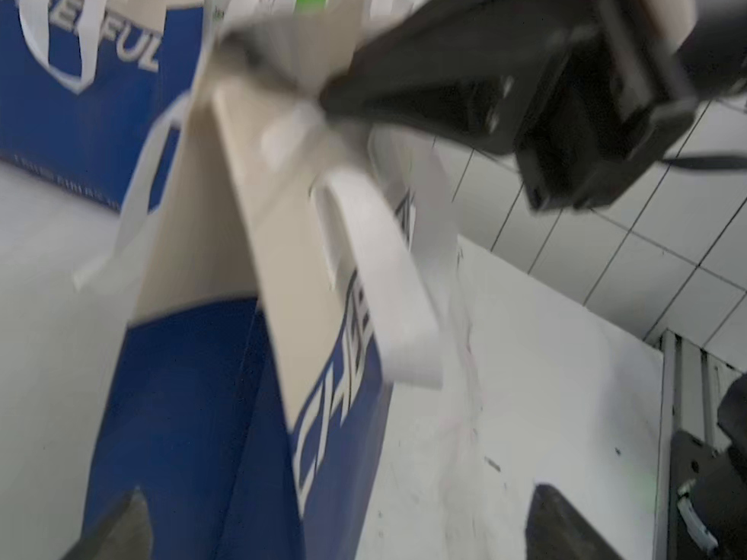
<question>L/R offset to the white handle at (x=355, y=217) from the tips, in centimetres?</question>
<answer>That's 1.3 cm right.</answer>
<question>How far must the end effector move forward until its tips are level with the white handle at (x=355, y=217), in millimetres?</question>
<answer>Approximately 91 mm.</answer>
